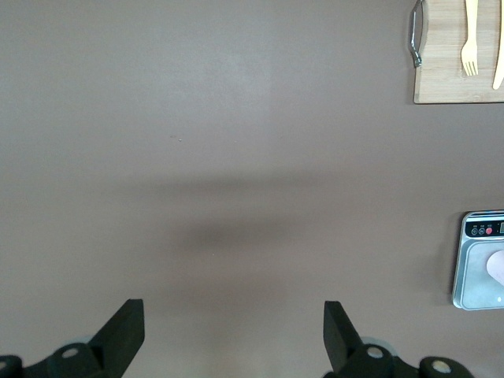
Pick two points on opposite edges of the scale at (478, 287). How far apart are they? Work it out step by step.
Physical span ≈ 19.4 cm
Edge pixels: (478, 212), (478, 309)
Span in pixels = 309 - 212 = 97 px
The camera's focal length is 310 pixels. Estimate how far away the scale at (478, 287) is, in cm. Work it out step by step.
Distance = focal length × physical span / span in pixels = 310 × 19.4 / 97 = 62.0 cm
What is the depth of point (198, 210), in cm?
54.8
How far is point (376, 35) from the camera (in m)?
0.50
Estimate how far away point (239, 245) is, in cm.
56.8
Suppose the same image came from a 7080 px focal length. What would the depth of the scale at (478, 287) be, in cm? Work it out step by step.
Distance = focal length × physical span / span in pixels = 7080 × 19.4 / 97 = 1416.0 cm
